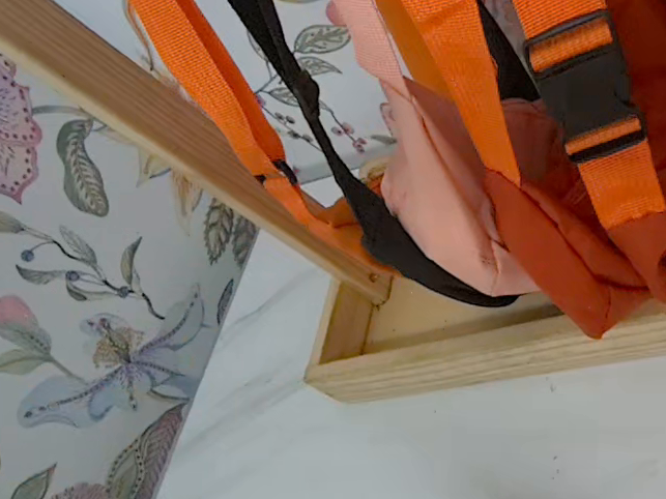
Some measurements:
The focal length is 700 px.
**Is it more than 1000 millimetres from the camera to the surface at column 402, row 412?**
No.

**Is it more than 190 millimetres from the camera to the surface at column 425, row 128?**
Yes.

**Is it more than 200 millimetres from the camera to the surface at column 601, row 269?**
Yes.

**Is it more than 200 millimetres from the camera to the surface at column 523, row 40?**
Yes.

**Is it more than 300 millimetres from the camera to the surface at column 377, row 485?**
Yes.

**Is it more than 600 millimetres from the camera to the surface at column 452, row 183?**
No.

